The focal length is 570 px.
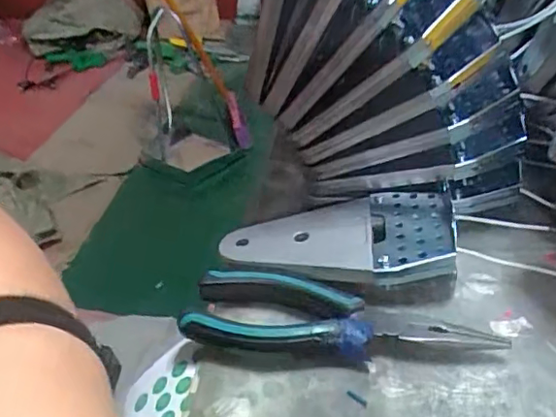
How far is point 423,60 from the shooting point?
0.302 m

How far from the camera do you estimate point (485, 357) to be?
0.278 metres

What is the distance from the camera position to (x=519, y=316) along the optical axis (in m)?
0.299

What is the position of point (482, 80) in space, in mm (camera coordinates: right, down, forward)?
(113, -71, 309)

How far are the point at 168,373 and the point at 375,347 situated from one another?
0.109 m

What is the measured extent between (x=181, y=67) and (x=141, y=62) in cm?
16.7

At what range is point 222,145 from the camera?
2063 millimetres

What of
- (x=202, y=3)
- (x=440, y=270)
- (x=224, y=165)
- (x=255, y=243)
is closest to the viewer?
(x=440, y=270)

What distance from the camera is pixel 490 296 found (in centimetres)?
31.7

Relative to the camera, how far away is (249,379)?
27.6 cm

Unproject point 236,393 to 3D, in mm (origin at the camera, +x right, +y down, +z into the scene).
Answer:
(-20, 88, 270)

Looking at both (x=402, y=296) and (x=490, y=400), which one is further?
(x=402, y=296)

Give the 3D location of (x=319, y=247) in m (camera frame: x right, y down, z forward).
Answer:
(0.024, 0.023, 0.329)

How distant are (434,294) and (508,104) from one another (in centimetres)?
11.8

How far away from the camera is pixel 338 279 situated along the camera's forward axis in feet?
1.029

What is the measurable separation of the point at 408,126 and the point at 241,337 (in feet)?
0.505

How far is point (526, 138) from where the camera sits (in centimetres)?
33.4

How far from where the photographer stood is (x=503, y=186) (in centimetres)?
35.0

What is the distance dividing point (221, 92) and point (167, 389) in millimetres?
1879

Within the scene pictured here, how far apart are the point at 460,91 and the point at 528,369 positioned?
151 mm

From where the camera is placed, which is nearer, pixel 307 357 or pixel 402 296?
pixel 307 357

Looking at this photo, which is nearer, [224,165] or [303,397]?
[303,397]

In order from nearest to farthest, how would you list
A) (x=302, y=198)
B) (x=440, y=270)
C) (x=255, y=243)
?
(x=440, y=270)
(x=255, y=243)
(x=302, y=198)
